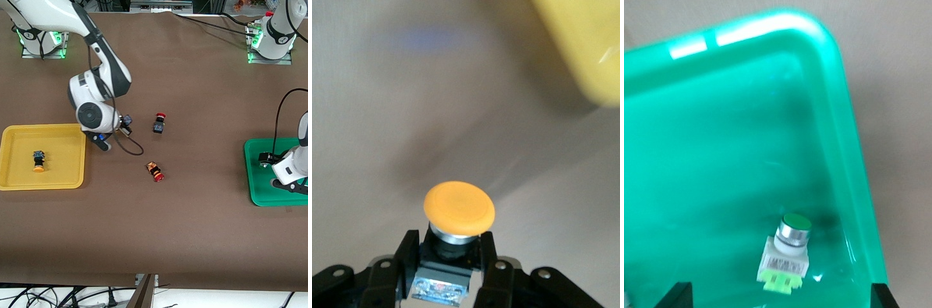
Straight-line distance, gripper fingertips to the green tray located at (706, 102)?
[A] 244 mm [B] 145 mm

B

